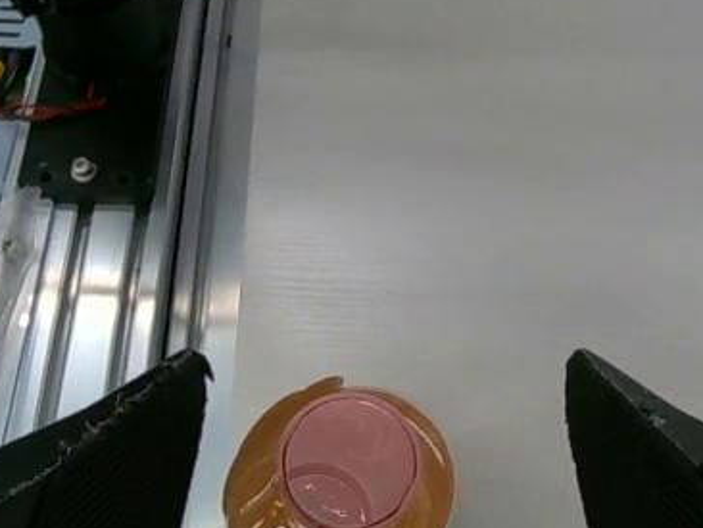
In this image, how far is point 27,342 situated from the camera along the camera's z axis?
373mm

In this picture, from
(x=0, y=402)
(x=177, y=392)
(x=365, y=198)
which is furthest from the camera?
(x=365, y=198)

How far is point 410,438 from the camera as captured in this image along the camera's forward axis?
0.155 m

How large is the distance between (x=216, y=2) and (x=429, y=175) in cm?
18.5

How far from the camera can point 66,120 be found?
423 mm

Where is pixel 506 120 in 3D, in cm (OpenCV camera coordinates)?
(9.4, -8.7, 44.9)

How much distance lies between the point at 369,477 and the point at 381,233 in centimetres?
26.7

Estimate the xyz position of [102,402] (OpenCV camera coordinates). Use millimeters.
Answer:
(-39, 22, 120)

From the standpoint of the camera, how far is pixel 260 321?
385 millimetres

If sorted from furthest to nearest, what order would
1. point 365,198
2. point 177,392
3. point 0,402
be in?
1. point 365,198
2. point 0,402
3. point 177,392

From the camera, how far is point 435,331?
38.5cm

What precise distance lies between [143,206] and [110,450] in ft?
1.062

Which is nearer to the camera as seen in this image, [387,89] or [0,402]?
[0,402]

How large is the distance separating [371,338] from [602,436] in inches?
10.25

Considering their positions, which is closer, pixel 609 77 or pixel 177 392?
pixel 177 392

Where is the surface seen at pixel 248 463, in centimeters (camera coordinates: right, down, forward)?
(-2.3, 4.6, 17.4)

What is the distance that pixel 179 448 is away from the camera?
0.440ft

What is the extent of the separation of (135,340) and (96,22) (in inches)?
6.43

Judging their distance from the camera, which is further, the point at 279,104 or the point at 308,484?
the point at 279,104

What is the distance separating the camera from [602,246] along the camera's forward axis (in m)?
0.411

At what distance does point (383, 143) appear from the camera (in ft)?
1.437

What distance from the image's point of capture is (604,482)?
0.400ft

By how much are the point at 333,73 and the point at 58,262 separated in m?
0.192
